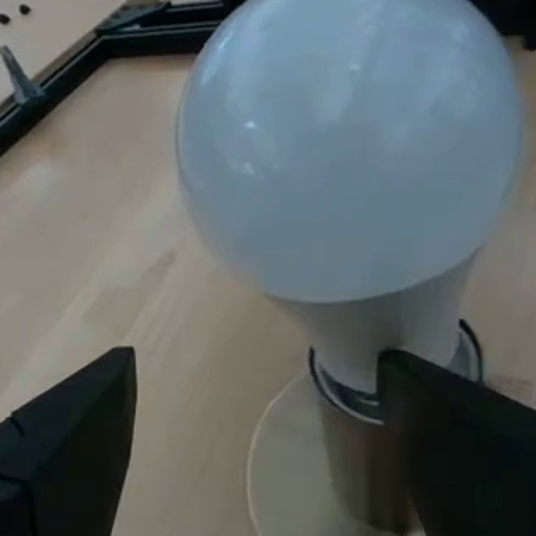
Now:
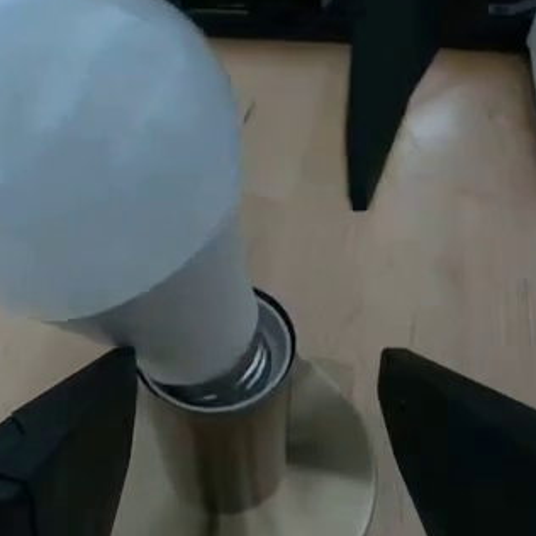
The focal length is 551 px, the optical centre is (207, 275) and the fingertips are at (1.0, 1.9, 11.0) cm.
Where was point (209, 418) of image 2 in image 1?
[378, 430]
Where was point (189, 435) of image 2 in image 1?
[360, 447]
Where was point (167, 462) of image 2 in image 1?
[335, 476]
